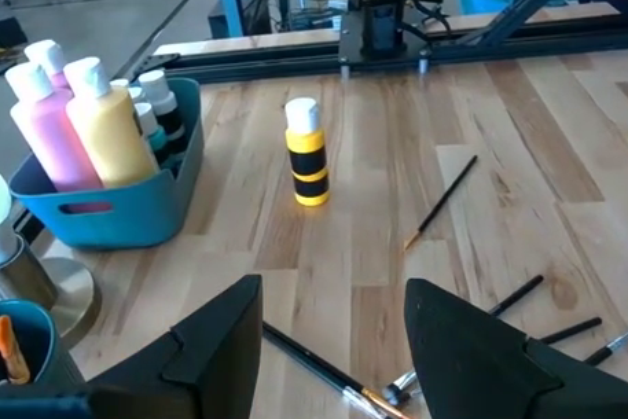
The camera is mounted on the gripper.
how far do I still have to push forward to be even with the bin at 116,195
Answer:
25.3 centimeters
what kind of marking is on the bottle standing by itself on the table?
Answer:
it has black bands wrapped around its yellow body.
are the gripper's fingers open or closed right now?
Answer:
they're open
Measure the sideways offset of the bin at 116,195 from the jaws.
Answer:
left: 15.9 centimeters
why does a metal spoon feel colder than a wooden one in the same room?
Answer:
metal conducts heat away from your hand faster than wood does.
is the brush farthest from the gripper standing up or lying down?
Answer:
it's lying flat on the wooden table.
